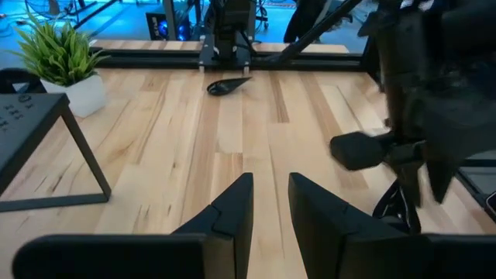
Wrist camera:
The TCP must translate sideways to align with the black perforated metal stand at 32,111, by 191 mm left.
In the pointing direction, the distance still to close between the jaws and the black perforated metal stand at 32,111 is 105 mm.
